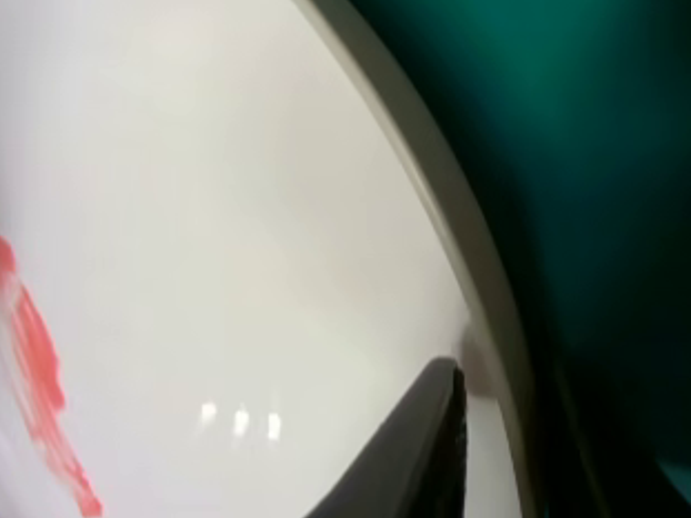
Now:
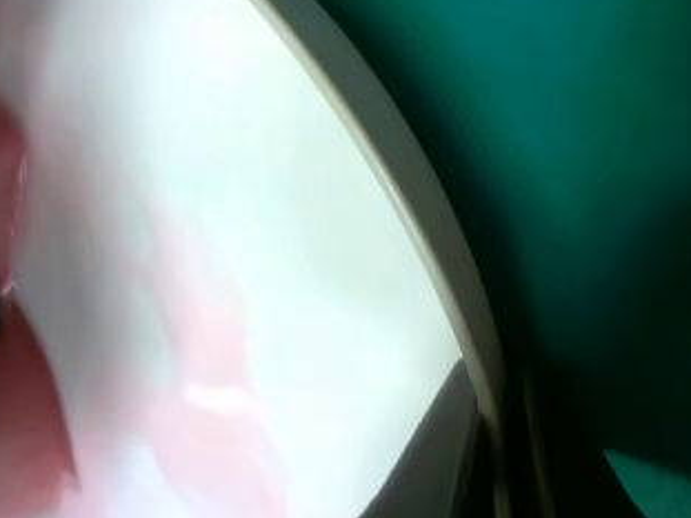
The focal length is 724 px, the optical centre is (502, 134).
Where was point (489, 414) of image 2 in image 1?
on the gripper
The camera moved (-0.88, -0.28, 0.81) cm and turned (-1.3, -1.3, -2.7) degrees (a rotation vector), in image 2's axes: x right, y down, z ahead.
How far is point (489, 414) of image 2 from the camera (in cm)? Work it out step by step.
In image 1: it moves with the camera, so can't triangulate
Depth ~ 8.0 cm
